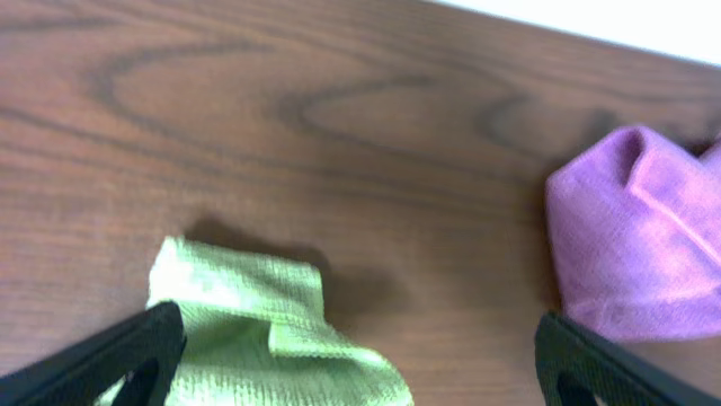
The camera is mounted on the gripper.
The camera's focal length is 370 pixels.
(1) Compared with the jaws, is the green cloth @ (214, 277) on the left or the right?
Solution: Left
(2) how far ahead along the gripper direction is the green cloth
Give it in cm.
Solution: 7.1 cm
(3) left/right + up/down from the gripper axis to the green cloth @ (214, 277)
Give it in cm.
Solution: Left 6.8 cm; down 3.4 cm
